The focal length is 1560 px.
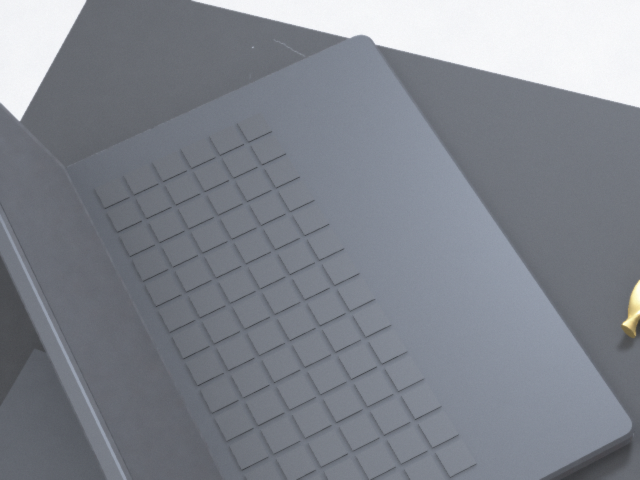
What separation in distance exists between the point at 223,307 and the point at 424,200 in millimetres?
134

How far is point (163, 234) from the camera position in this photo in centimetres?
91.2

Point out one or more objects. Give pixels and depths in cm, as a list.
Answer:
- laptop [296,295]: 88.5 cm

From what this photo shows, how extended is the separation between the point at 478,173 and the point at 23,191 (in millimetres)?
288

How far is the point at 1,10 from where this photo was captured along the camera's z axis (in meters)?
1.999

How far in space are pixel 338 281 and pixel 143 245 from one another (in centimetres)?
11.7

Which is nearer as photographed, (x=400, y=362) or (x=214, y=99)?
(x=400, y=362)

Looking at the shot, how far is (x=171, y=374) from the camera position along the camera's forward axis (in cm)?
86.5

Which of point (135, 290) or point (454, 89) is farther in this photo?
point (454, 89)

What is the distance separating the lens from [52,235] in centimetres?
78.5

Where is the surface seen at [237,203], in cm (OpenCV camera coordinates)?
(-4.9, -2.2, 91.9)

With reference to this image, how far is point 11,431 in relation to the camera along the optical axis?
868 mm

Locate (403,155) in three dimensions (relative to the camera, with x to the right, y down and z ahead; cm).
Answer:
(5.0, -5.0, 92.8)

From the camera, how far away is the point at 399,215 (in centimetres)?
90.7

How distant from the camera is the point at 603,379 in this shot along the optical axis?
84.3 centimetres

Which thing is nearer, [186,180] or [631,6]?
[186,180]

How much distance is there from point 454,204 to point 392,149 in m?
0.054

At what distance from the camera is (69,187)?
2.998ft
